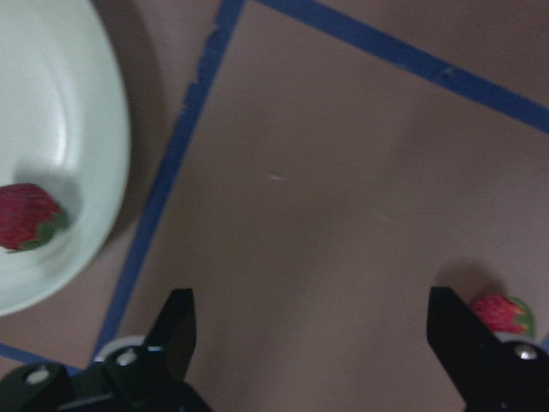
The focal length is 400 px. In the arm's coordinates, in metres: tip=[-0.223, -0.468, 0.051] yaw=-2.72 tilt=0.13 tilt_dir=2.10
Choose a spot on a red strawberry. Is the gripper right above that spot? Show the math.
Red strawberry: at (31, 216)
Going straight down, the gripper lands at: (304, 246)
Gap right in the picture: about -0.124 m
Gap up in the picture: about 0.026 m
Picture right, in the arm's axes = (cos(yaw), sin(yaw)) = (cos(-2.72), sin(-2.72)) = (-0.912, -0.409)
Picture up, in the arm's axes = (-sin(yaw), cos(yaw)) = (0.409, -0.912)
Move = gap right * picture right + gap up * picture up = -0.124 * (-0.912, -0.409) + 0.026 * (0.409, -0.912) = (0.124, 0.027) m
Goal = tip + move = (-0.223, -0.468) + (0.124, 0.027) = (-0.099, -0.441) m
Distance to move = sqrt(0.124^2 + 0.027^2) = 0.127 m
Lined up (within 0.02 m)? 0.127 >= 0.02, so no
